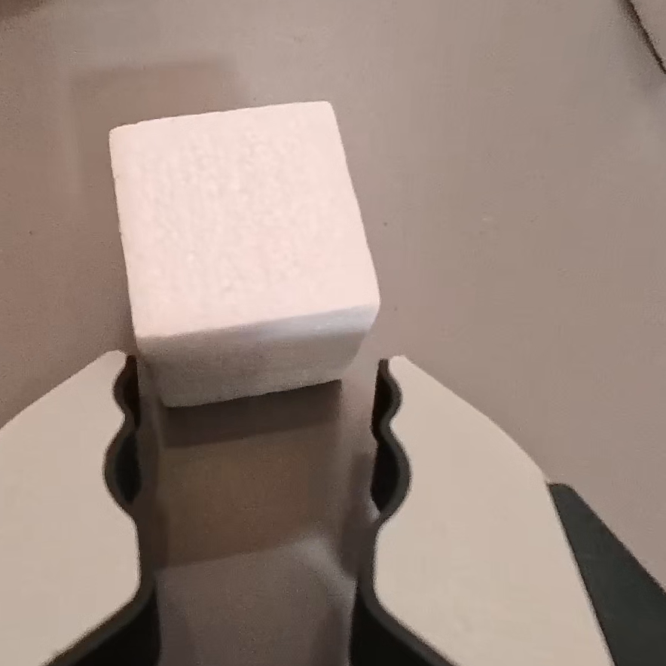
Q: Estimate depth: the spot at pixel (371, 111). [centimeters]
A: 20.4 centimeters
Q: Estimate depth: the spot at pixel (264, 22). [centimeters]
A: 21.1 centimeters
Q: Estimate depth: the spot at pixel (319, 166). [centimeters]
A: 13.2 centimeters
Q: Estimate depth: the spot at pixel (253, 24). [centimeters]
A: 21.0 centimeters
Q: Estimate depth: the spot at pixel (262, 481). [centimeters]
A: 15.2 centimeters
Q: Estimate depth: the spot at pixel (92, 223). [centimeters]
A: 17.2 centimeters
